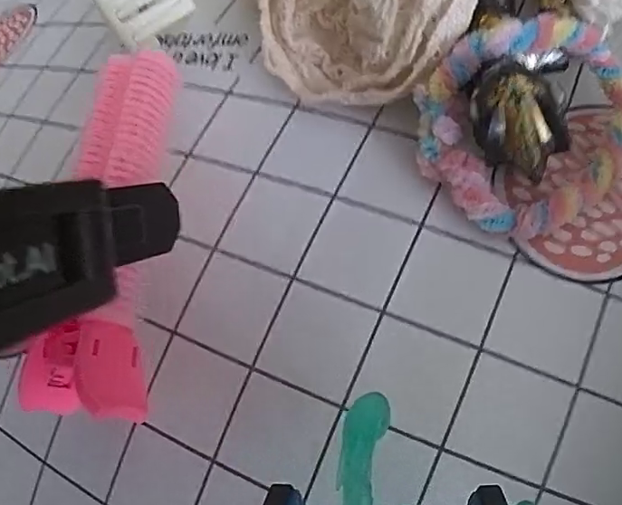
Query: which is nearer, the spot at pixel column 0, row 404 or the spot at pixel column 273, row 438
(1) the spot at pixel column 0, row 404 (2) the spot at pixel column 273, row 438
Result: 2
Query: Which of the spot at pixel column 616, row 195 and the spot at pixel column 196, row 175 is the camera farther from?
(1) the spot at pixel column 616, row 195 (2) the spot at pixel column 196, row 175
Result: 2
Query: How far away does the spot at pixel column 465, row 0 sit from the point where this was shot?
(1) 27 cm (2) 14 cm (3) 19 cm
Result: 3
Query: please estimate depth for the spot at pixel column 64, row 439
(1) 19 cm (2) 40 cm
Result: 1
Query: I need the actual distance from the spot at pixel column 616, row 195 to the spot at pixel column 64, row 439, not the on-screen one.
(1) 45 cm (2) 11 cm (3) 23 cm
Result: 3
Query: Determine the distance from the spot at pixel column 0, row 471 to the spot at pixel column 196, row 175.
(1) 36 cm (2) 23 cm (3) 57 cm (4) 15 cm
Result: 4
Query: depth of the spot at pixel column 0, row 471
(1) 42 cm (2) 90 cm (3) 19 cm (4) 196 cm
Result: 3
